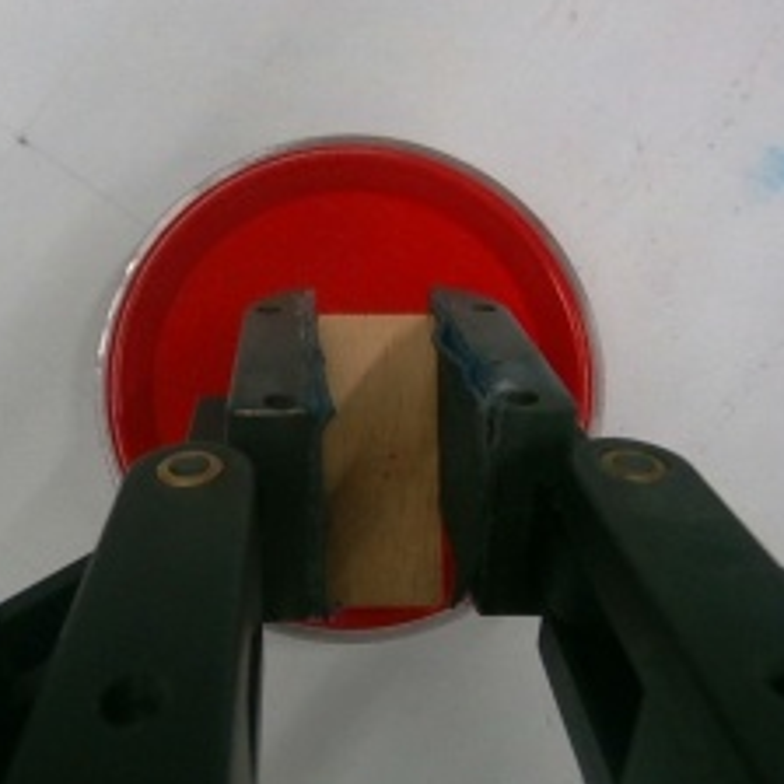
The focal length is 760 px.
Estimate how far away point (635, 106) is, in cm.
13.5
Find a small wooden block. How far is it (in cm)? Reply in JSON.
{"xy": [383, 463], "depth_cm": 9.5}
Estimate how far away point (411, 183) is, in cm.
12.1
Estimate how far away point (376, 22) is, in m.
0.137
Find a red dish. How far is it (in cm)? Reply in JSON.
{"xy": [358, 222], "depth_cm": 12.2}
